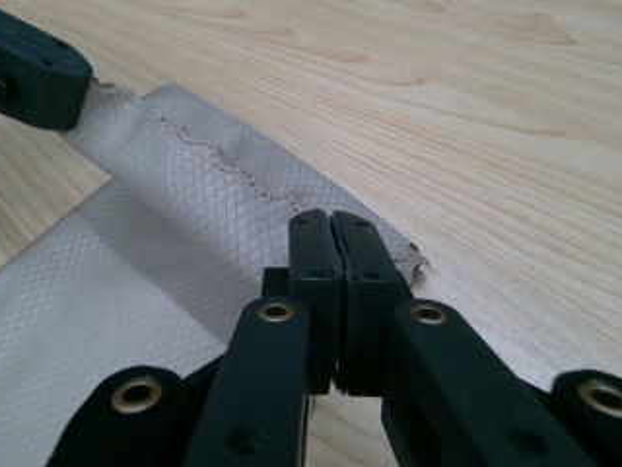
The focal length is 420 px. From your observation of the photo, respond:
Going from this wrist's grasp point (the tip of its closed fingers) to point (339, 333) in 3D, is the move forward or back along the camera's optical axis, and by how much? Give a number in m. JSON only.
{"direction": "back", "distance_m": 0.033}

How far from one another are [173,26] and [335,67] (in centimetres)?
10.9

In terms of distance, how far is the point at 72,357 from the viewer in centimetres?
14.1

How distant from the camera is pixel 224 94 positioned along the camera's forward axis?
0.210 meters

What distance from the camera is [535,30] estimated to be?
0.712ft

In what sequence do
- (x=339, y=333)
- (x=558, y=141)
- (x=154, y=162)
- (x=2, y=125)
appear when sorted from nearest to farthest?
1. (x=339, y=333)
2. (x=154, y=162)
3. (x=558, y=141)
4. (x=2, y=125)

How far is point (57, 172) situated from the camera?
0.626ft

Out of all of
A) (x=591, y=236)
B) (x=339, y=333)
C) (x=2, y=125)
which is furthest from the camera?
(x=2, y=125)

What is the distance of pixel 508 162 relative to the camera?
172 mm

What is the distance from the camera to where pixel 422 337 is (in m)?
0.066

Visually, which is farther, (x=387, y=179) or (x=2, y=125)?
(x=2, y=125)

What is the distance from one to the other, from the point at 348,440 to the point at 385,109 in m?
0.139

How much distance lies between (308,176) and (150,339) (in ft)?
0.260

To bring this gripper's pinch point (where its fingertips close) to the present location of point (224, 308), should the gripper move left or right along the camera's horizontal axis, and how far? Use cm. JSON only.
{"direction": "left", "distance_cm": 3.3}

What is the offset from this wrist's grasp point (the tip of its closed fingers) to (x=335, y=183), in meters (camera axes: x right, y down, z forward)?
(0.005, -0.025, 0.046)

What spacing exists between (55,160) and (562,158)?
0.731 ft

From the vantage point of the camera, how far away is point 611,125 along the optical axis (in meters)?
0.178

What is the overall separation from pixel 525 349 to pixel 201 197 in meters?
0.107

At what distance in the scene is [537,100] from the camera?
19.0cm

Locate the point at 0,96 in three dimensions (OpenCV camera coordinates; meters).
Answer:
(-0.092, -0.041, 0.120)

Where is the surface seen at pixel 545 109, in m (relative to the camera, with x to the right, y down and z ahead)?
(0.101, -0.053, 0.186)

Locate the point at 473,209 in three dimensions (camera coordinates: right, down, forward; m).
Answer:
(0.061, -0.009, 0.161)

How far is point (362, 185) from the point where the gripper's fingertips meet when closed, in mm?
66

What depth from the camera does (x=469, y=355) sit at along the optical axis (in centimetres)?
6.2

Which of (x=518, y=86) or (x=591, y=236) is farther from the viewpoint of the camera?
(x=518, y=86)

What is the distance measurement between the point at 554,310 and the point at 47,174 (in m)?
0.214

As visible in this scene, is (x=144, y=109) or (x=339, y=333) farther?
(x=144, y=109)
